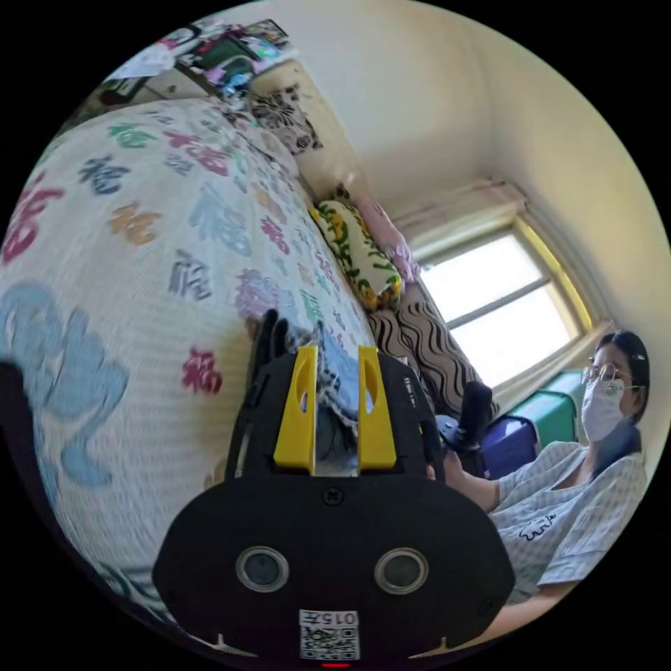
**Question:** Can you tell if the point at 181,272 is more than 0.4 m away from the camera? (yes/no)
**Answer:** no

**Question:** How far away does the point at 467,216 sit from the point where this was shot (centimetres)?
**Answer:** 149.7

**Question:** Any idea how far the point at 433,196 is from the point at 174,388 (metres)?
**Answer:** 2.606

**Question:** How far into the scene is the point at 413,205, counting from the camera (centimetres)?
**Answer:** 175.6

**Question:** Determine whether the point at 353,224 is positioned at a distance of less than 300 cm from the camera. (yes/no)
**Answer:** yes

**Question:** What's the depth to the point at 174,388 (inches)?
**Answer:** 5.0

